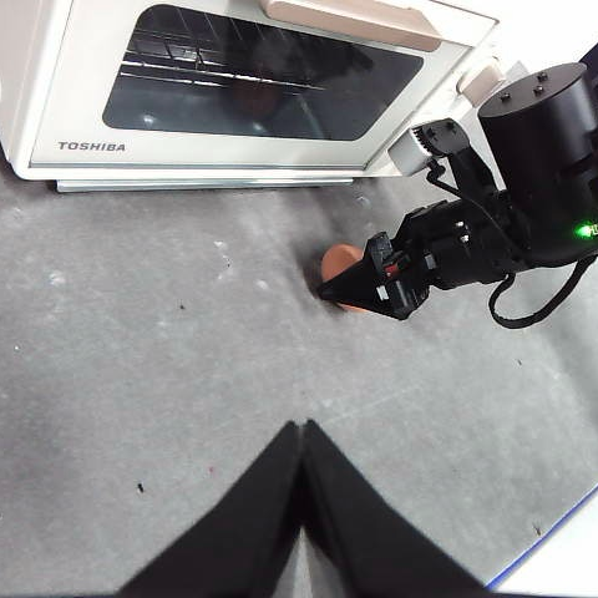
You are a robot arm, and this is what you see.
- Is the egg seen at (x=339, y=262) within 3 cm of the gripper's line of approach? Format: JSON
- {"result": false}
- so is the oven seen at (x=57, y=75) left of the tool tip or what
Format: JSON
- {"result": true}
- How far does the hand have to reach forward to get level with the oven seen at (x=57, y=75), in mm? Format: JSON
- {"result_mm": 203}
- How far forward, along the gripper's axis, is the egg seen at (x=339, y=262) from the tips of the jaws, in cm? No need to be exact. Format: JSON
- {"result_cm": 33}
